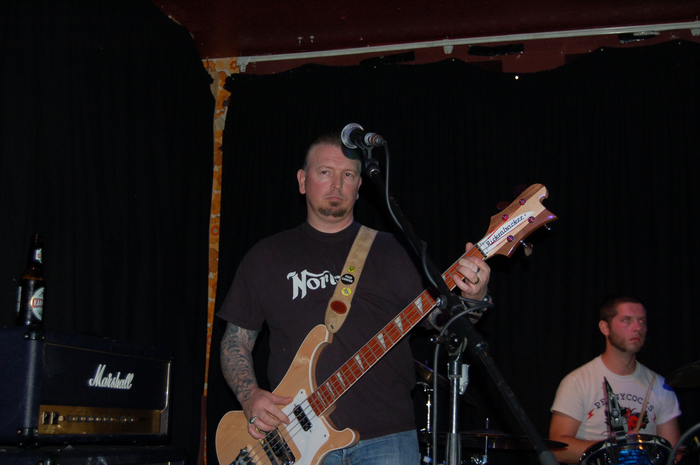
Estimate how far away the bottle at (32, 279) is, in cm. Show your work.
Edge pixels: (34, 234), (29, 325)
Real size across the line of sight ≈ 23.5 cm
Size in the image = √((34 - 29)² + (325 - 234)²) = 91 px
Focal length ≈ 990 px
Distance from the camera = focal length × real size / size in the image = 990 × 23.5 / 91 = 255.7 cm
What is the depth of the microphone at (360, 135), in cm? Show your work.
Edge pixels: (340, 137), (383, 138)
Real size across the line of sight ≈ 8.4 cm
Size in the image = √((383 - 340)² + (138 - 137)²) = 43 px
Distance from the camera = focal length × real size / size in the image = 990 × 8.4 / 43 = 193.4 cm
